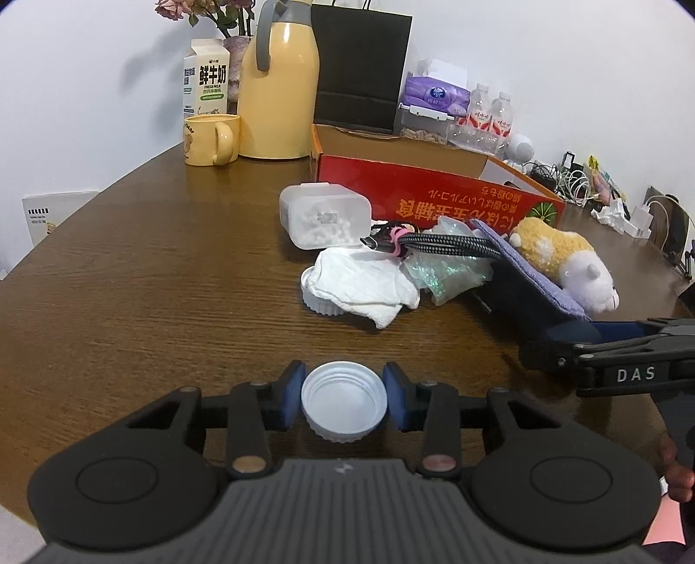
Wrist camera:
<question>What distance is the white cloth at pixel (361, 286) from the camera at? Report lengths in centimeters. Number only.</question>
<answer>20.5</answer>
<question>What distance is the black paper bag at pixel (359, 70) from the camera at? Report lengths in centimeters. Number only.</question>
<answer>54.6</answer>
<question>What distance is the white jar lid at pixel (344, 406) from the camera at? Report lengths in centimeters. Number only.</question>
<answer>12.6</answer>
<question>What distance is the yellow thermos at pixel (278, 91) from the camera at? Report lengths in centimeters. Number only.</question>
<answer>44.4</answer>
<question>What distance is the yellow mug at pixel (211, 139) from the camera at? Report lengths in centimeters. Number only.</question>
<answer>43.1</answer>
<question>What distance is the milk carton at pixel (206, 78) from the camera at? Report lengths in centimeters. Number only.</question>
<answer>47.4</answer>
<question>Identify whichever of pixel (358, 447) and pixel (533, 195) lies farther from the camera.</question>
<answer>pixel (533, 195)</answer>
<question>The black paper bag at pixel (359, 70) from the white jar lid at pixel (344, 406), distance? Report lengths in centimeters. Number only.</question>
<answer>64.8</answer>
